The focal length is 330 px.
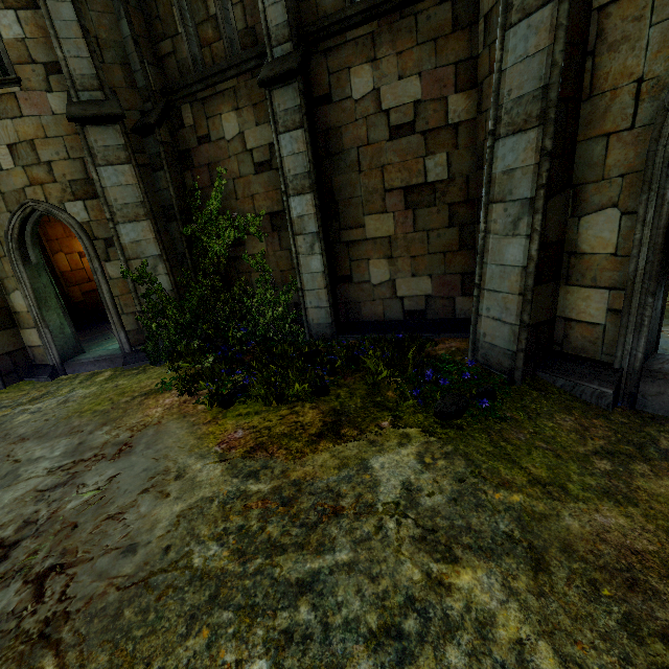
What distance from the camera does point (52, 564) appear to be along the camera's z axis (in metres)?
3.07

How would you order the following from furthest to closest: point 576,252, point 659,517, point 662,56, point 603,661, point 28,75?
point 28,75
point 576,252
point 662,56
point 659,517
point 603,661

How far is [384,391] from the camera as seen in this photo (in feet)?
16.3

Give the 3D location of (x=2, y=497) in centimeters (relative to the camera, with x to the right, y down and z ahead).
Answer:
(-409, 200, 412)

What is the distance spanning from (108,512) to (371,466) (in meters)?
2.86

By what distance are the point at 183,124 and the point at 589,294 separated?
8.87 metres

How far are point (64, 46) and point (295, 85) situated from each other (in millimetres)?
4826

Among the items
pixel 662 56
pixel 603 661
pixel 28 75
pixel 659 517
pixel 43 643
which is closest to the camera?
pixel 603 661

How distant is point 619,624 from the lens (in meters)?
2.17

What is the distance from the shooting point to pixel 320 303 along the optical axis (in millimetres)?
7273

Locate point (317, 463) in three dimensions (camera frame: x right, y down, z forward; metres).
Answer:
(-0.19, 1.45, 3.76)

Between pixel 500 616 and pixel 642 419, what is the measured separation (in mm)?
3296

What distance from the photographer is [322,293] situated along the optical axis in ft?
23.5

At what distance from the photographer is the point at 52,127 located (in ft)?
23.4

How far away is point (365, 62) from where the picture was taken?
19.9 feet

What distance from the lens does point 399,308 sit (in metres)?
7.12

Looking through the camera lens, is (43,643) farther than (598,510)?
No

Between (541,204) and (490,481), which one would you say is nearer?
(490,481)

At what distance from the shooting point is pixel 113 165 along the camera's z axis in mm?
7145

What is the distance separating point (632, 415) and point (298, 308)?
624cm

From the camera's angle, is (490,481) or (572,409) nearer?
(490,481)

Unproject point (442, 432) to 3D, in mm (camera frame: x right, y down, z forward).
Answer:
(1267, 1145, 3918)

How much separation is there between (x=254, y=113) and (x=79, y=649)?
27.6 feet
